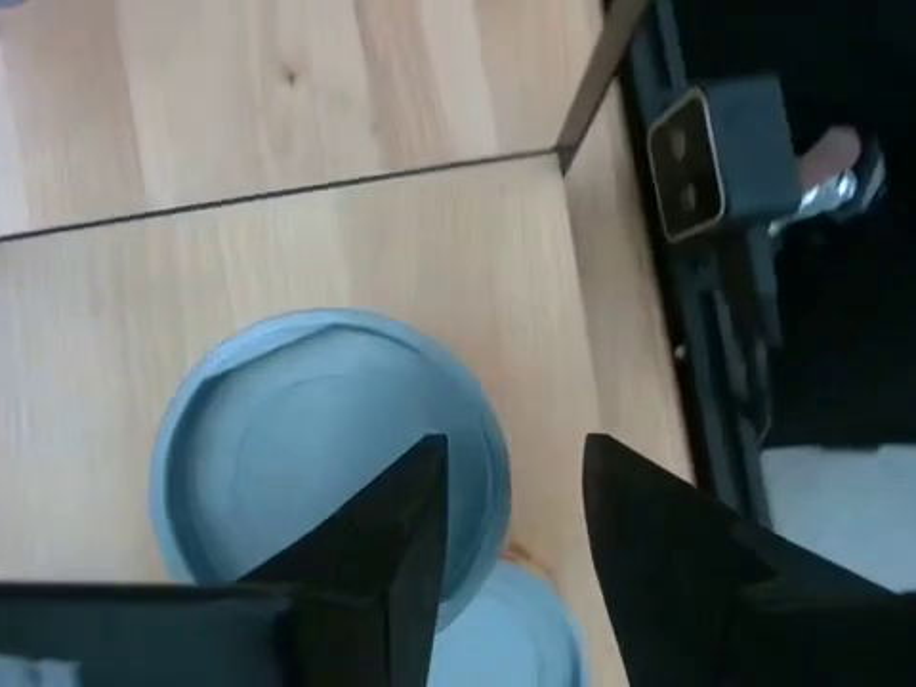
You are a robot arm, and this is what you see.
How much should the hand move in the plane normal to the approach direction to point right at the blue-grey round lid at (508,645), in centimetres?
right: 0.4 cm, down: 7.2 cm
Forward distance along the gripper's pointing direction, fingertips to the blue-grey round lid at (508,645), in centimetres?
~2.8 cm
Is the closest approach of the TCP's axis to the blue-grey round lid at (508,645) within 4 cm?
no
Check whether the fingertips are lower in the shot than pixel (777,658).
no
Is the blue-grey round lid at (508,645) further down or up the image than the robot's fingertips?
down
